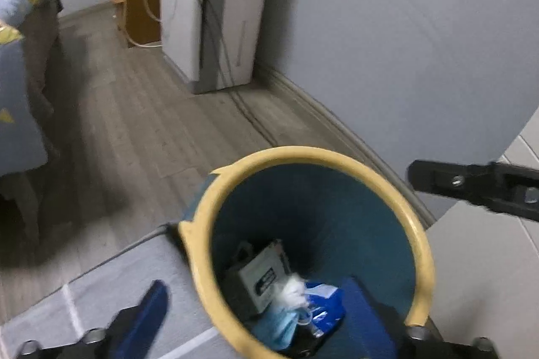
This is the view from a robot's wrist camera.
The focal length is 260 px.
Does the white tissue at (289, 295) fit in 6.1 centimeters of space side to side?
Yes

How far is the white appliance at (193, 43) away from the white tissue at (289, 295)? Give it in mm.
737 millimeters

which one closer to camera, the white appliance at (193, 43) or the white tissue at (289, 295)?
The white tissue

